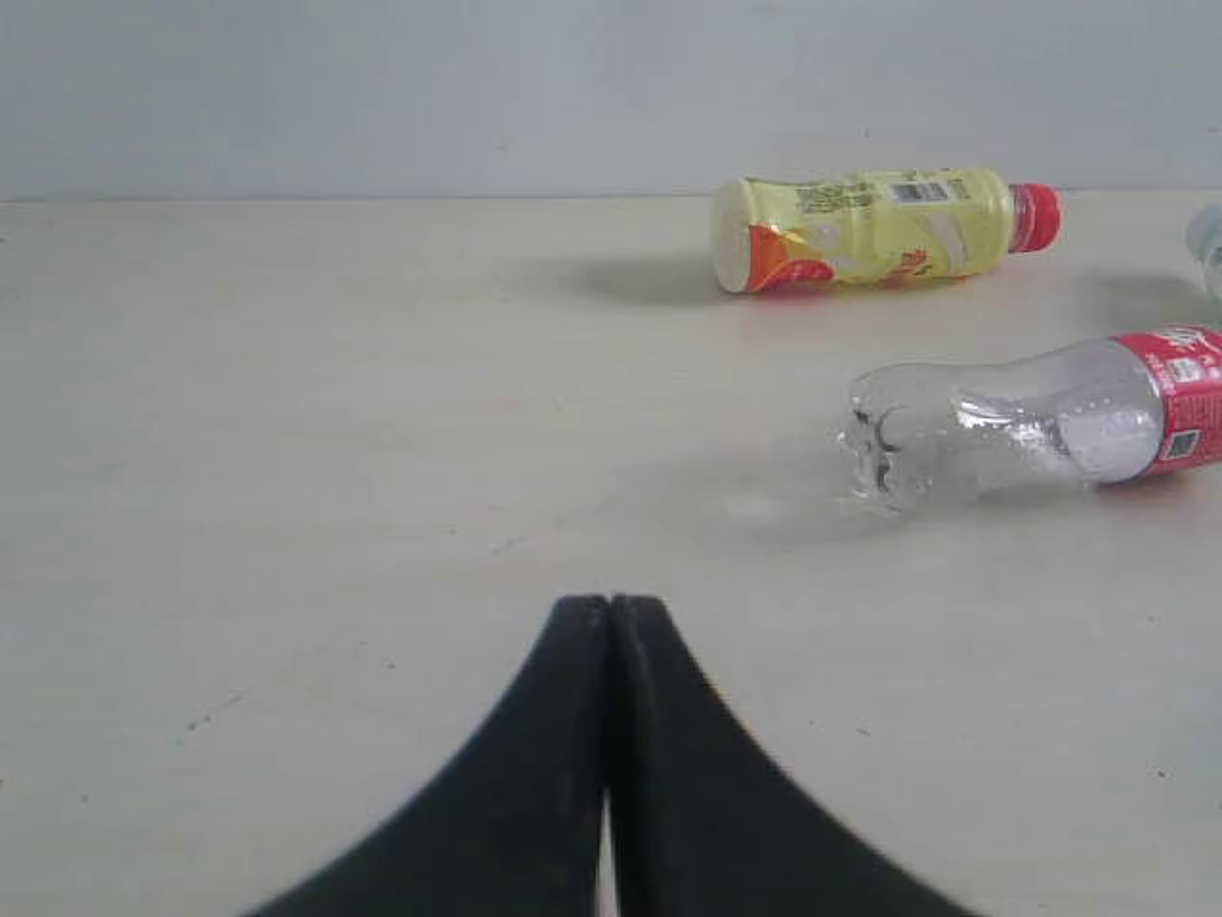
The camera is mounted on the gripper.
**Question:** How much jaw opening does the bottle @ (x=863, y=228) require?
[A] 33 millimetres [B] 61 millimetres [C] 111 millimetres
**Answer:** B

**Question:** The bottle @ (x=863, y=228): how long?
[A] 1350 millimetres [B] 715 millimetres [C] 378 millimetres [D] 200 millimetres
**Answer:** D

**Question:** I'd like the distance from the camera to the barcode @ (x=919, y=191).
[A] 2246 millimetres [B] 1382 millimetres [C] 524 millimetres [D] 851 millimetres
**Answer:** C

